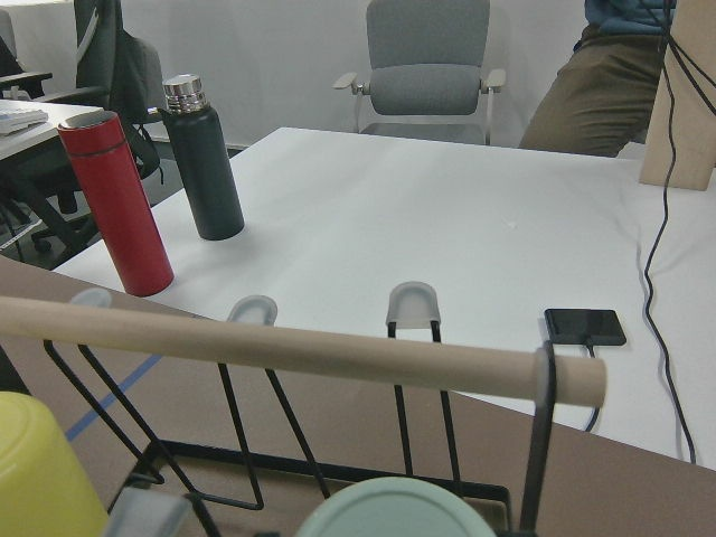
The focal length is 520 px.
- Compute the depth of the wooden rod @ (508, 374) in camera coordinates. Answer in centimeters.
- 14.5 centimeters.
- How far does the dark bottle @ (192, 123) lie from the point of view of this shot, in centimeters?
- 67.9 centimeters.
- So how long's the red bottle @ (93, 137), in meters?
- 0.228 meters.
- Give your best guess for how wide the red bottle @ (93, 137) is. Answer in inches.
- 2.4 inches.
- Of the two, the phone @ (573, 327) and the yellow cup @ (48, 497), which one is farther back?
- The phone.
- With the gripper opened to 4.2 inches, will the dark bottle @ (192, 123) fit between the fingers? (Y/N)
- Y.
